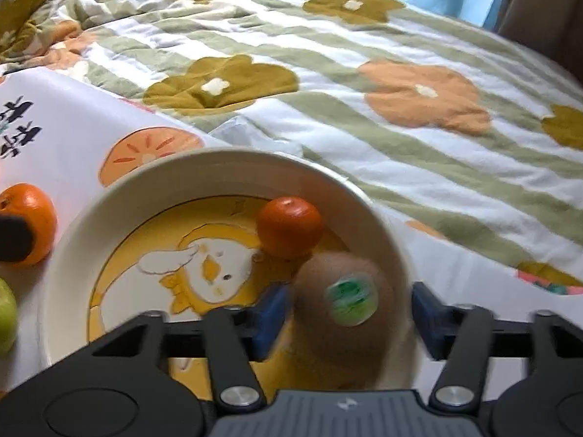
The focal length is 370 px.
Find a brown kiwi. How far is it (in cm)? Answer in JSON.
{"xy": [344, 346], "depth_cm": 15.4}
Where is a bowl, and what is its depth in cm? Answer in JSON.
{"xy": [170, 184], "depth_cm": 21.7}
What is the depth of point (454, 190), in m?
0.544
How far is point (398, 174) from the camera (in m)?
0.558
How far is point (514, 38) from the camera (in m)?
1.115
